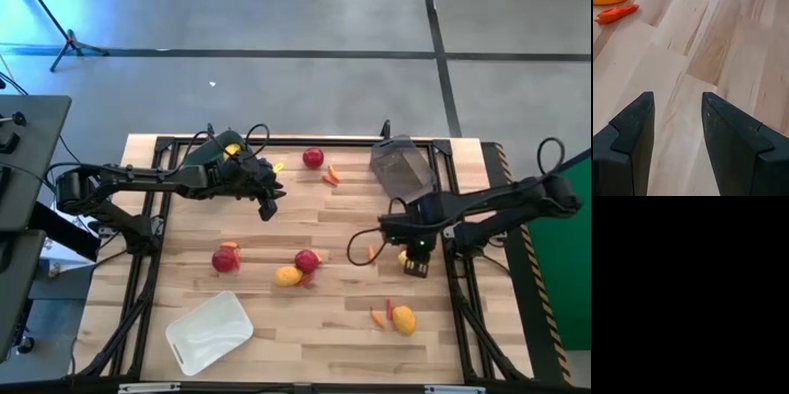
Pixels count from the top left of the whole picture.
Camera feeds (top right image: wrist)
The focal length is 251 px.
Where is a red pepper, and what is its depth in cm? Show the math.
Pixel: (615, 14)
Endpoints: (595, 20), (639, 7)
Size in pixels = √((639 - 595)² + (20 - 7)²) = 46 px
Real size ≈ 5.7 cm
Depth = focal length · real size / size in pixels = 251 · 5.7 / 46 = 31.1 cm
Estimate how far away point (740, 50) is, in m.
0.30
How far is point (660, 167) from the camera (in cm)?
22.5
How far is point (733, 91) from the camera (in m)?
0.27
